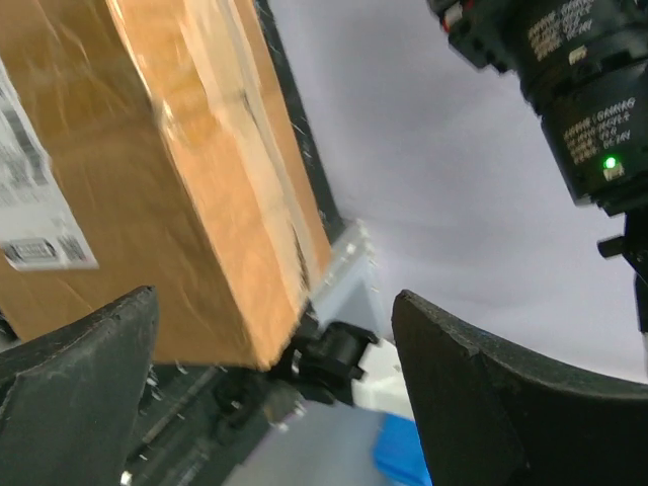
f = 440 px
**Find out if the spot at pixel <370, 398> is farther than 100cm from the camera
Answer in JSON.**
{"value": false}

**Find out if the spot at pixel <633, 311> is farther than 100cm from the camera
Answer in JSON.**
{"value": false}

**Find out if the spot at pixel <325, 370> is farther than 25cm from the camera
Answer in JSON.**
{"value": true}

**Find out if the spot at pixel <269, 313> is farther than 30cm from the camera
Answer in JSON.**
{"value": false}

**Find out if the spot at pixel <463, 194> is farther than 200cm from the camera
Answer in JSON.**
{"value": false}

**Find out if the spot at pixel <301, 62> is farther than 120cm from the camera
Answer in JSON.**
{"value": false}

